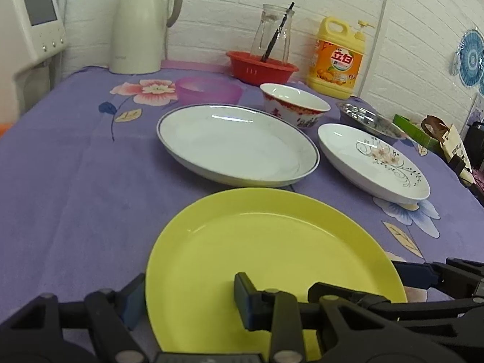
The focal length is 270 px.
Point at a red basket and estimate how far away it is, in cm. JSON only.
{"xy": [261, 67], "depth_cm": 53.2}
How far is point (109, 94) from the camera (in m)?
0.414
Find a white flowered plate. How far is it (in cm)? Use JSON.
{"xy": [372, 161], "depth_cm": 34.9}
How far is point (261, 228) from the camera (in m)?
0.199
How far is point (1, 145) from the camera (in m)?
0.258
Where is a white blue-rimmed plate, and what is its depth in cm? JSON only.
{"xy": [238, 143], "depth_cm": 30.7}
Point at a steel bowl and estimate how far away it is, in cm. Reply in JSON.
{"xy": [368, 118], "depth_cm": 43.3}
